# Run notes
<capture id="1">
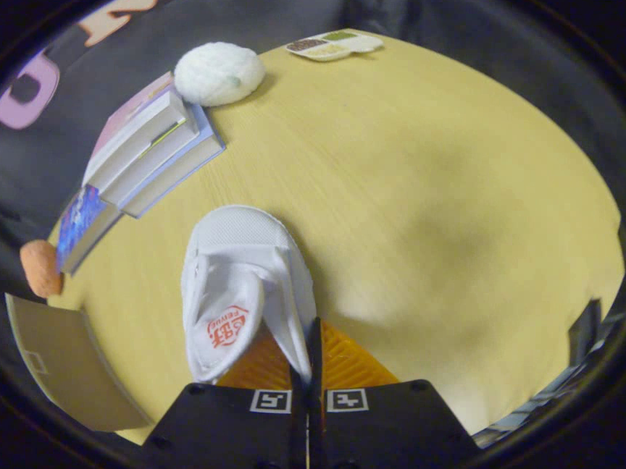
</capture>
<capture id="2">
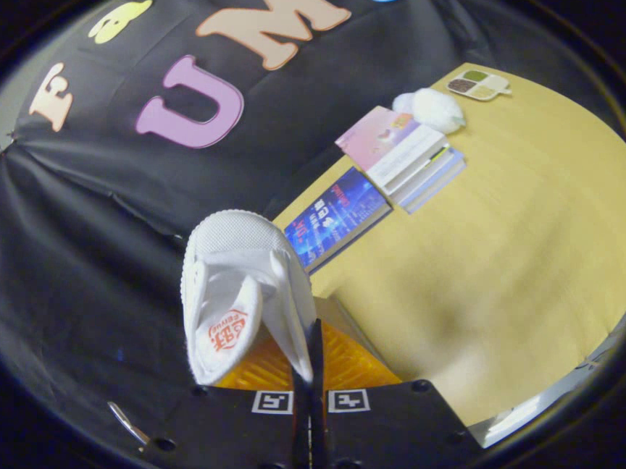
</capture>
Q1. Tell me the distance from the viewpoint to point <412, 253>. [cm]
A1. 39.2 cm

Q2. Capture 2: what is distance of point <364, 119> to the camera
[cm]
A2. 51.2 cm

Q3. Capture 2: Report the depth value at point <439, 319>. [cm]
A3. 31.0 cm

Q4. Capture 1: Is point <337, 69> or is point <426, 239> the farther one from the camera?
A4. point <337, 69>

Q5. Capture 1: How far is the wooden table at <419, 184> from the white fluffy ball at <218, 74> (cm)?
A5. 29.0 cm

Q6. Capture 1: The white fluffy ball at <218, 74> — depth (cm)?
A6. 22.2 cm

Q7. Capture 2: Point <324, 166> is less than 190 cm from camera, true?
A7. yes

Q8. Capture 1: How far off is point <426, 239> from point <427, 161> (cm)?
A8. 9.2 cm

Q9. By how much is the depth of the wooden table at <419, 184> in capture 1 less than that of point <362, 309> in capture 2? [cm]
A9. 20.8 cm

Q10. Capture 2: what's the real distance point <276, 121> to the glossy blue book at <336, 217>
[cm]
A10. 40.0 cm

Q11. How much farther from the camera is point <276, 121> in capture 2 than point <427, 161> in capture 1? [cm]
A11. 42.7 cm

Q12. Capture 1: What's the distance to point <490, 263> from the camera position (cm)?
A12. 16.1 cm

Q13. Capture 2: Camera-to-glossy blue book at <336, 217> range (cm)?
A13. 51.1 cm

